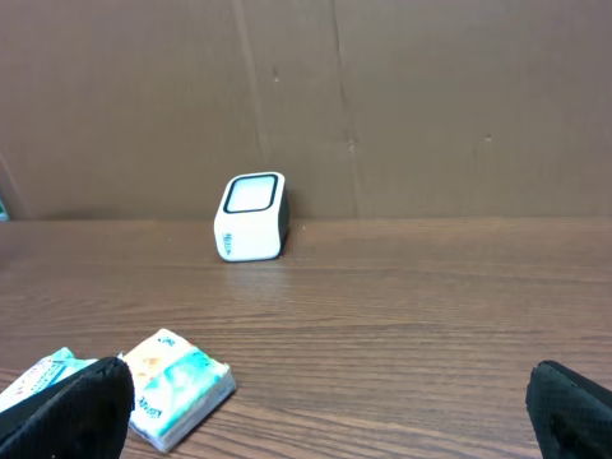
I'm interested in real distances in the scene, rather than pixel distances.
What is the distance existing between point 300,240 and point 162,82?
34.5 centimetres

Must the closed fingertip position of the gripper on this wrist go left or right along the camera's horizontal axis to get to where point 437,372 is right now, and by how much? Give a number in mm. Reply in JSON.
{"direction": "right", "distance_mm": 104}

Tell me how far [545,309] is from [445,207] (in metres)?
0.249

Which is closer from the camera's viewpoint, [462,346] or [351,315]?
[462,346]

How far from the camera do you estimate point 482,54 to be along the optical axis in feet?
1.653

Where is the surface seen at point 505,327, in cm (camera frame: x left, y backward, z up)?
(-18.6, -37.3, -9.1)

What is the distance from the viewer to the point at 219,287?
0.526 m

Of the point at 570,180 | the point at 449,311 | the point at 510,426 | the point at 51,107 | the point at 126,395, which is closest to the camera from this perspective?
the point at 126,395

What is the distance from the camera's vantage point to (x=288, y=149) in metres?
0.655

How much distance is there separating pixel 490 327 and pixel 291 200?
399mm

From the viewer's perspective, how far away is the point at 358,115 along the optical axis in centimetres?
59.3

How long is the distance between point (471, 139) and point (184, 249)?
45.3 cm

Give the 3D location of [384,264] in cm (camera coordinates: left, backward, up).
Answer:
(-9.9, -51.4, -4.4)

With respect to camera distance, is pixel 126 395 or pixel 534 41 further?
pixel 534 41

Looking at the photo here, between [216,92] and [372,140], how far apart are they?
259 millimetres

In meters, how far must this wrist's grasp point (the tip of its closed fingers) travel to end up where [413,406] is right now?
0.252

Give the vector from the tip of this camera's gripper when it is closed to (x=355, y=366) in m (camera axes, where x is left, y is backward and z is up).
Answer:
(-0.037, -0.267, -0.086)

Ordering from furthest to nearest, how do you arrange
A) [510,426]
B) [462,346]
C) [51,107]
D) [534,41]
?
[51,107] → [534,41] → [462,346] → [510,426]

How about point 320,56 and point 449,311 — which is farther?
point 320,56

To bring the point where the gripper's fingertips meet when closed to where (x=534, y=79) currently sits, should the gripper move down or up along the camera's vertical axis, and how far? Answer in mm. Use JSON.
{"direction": "up", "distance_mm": 222}

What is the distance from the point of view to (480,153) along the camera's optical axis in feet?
1.828

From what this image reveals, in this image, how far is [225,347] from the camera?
41.6cm

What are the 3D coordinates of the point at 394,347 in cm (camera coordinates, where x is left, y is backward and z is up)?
(-8.2, -37.5, -10.8)

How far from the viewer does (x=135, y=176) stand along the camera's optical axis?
790 mm

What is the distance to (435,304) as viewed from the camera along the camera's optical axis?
0.423 meters

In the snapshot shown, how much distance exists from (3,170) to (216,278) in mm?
665

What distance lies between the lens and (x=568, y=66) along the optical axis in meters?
0.478
